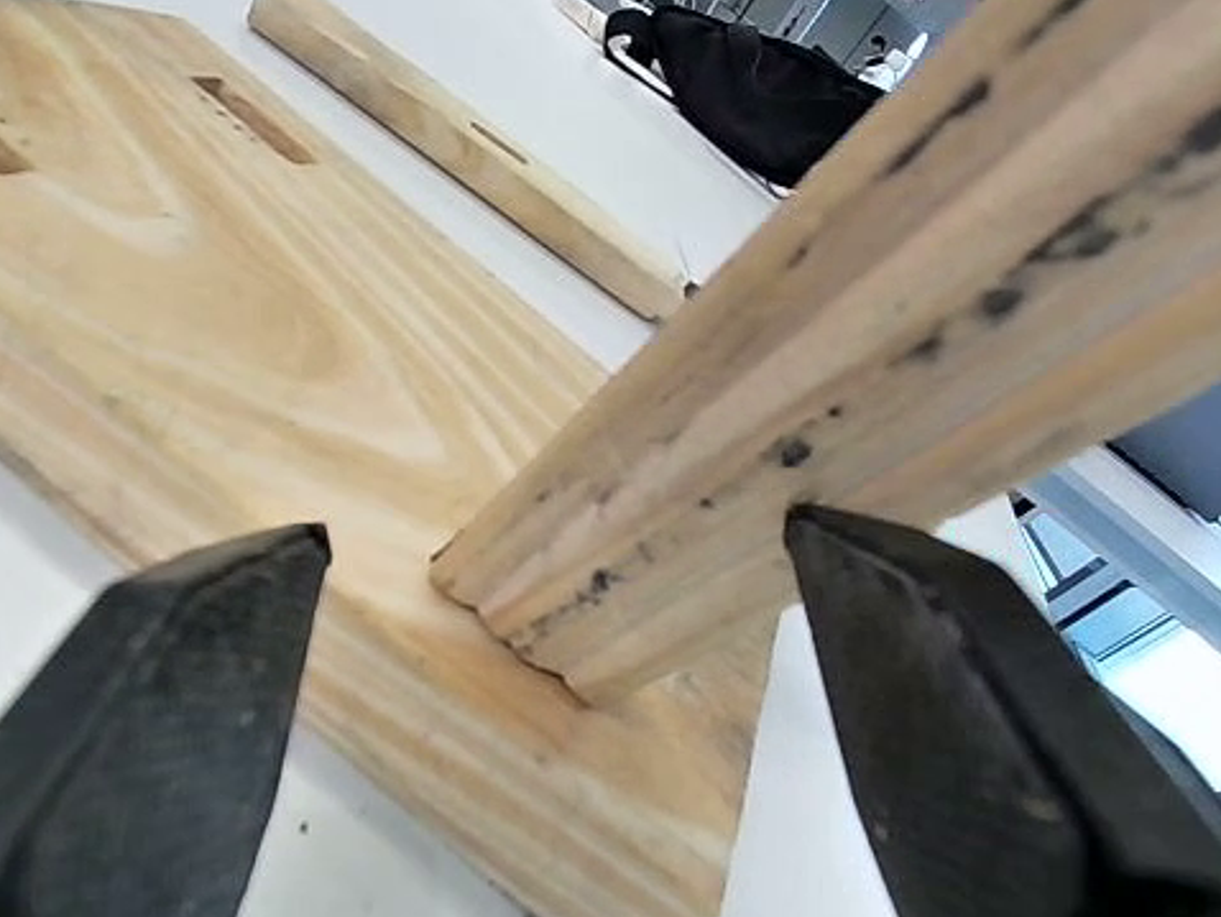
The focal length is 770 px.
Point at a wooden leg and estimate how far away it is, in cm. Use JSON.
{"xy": [1040, 249], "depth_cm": 7.6}
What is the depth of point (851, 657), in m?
0.08
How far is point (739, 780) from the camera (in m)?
0.14
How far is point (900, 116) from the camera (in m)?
0.08
